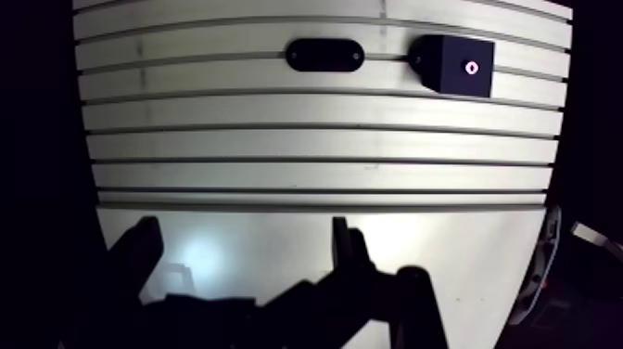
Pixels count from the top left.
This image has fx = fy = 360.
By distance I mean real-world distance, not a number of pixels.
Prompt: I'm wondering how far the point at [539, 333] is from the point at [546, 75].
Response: 96.0 inches

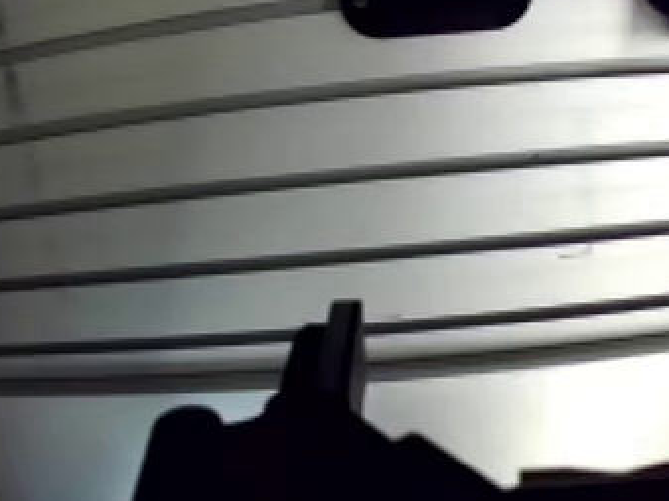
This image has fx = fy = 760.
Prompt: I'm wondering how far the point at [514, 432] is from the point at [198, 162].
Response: 10.5 inches

